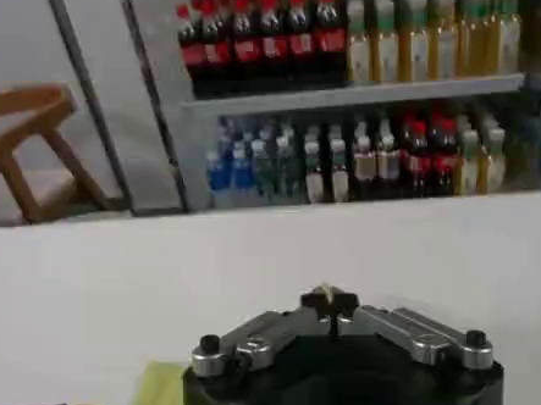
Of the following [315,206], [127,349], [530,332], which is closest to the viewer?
[530,332]

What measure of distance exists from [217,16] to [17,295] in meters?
0.899

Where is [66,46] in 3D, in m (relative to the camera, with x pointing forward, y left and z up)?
(1.735, 0.808, 0.620)

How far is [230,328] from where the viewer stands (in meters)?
0.273

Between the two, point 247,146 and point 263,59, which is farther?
point 247,146

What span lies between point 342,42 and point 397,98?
196mm

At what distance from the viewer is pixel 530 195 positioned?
1.136 ft

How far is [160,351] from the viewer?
267mm

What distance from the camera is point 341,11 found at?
100.2 centimetres

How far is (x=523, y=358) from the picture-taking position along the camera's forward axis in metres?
0.207

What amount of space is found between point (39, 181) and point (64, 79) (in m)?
0.563

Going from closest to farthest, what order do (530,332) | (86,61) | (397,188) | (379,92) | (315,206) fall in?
(530,332), (315,206), (379,92), (397,188), (86,61)

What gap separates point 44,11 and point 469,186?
1707mm

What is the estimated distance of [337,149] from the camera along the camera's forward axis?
112.1 cm

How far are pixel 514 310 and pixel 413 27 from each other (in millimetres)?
887

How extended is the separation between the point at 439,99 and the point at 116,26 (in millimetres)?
1258

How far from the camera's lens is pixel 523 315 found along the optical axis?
233mm

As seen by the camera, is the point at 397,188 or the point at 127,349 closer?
the point at 127,349

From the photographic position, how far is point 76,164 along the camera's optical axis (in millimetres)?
1444

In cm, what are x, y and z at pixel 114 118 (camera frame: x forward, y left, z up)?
(186.8, 67.5, 36.3)

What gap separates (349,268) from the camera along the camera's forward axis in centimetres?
30.4

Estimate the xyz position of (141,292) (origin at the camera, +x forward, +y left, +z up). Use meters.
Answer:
(0.327, 0.100, -0.070)

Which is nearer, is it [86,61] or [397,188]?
[397,188]
